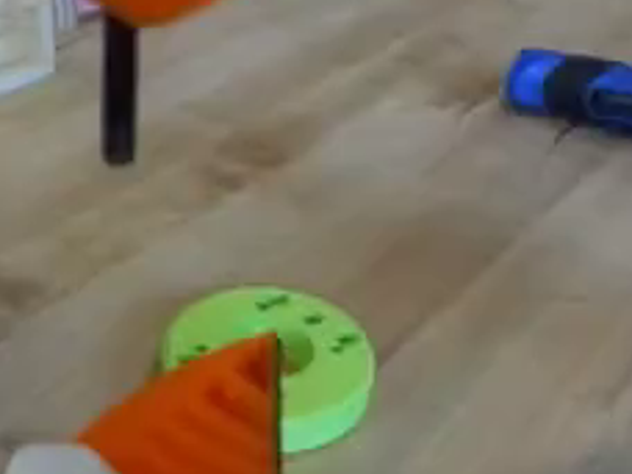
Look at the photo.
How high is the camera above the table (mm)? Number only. 291
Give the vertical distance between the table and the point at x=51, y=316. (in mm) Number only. 0
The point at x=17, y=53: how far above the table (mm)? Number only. 18
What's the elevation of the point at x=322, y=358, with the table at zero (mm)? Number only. 22
